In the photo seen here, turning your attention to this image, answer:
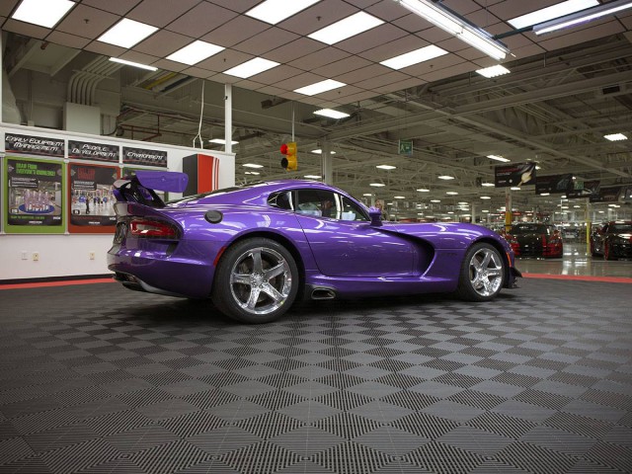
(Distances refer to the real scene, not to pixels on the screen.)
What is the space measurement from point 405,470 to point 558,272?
8732mm

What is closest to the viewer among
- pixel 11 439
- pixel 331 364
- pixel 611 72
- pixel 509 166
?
pixel 11 439

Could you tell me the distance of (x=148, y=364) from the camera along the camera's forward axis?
88.5 inches

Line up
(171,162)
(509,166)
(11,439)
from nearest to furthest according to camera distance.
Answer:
(11,439) < (171,162) < (509,166)

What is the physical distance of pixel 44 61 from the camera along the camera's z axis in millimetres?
9195

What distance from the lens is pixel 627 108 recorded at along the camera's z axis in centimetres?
1377

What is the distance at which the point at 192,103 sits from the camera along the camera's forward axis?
12.3m

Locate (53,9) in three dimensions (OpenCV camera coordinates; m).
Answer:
(-3.64, -3.16, 6.10)

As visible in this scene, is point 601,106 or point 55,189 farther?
point 601,106

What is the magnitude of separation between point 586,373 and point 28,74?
11409 millimetres

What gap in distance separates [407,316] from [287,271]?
1070 mm

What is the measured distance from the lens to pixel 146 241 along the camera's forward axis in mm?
3062

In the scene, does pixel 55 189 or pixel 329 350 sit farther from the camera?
pixel 55 189

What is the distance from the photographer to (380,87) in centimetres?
958

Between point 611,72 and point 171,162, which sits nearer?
point 171,162

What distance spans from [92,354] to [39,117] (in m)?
9.27

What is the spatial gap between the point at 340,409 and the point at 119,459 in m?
0.77

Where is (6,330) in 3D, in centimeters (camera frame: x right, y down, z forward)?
(-214, 65, 304)

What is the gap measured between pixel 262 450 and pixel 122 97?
1170 centimetres

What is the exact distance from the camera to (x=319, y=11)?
6.20 m

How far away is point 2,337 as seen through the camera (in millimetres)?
2830

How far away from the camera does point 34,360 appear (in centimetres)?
230

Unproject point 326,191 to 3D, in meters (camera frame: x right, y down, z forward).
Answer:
(0.09, -0.40, 3.82)
